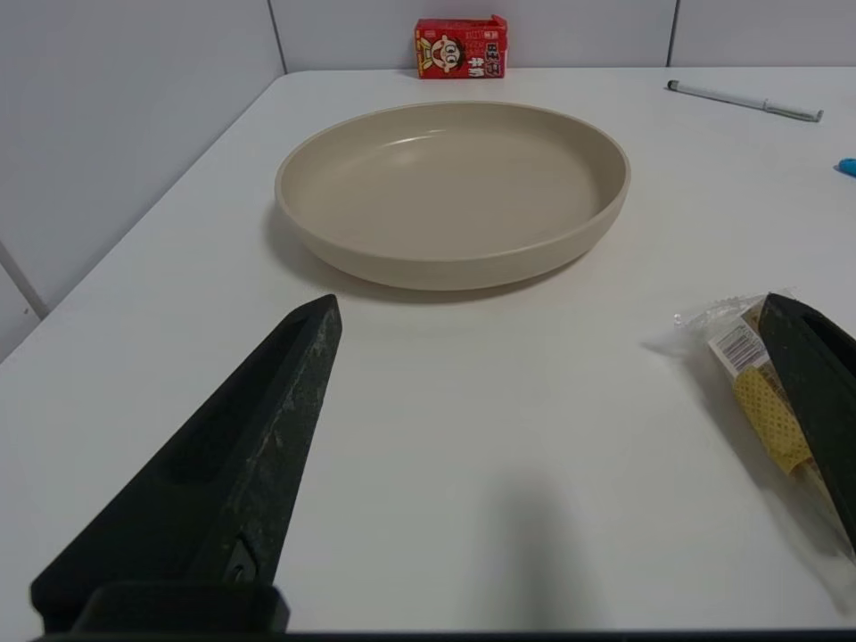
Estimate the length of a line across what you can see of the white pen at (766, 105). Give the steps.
Real span ≈ 13.8 cm
Opposite edges: (667, 85), (821, 117)
Span in pixels = sqrt((821 - 667)^2 + (117 - 85)^2) = 157 px
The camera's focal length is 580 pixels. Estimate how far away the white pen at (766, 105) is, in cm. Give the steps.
Depth = focal length * real span / span in pixels = 580 * 13.8 / 157 = 51.0 cm
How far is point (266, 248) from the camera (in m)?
0.345
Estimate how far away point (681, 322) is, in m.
0.283
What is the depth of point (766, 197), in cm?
37.6
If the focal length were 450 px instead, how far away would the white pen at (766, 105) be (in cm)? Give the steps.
Depth = focal length * real span / span in pixels = 450 * 13.8 / 157 = 39.6 cm
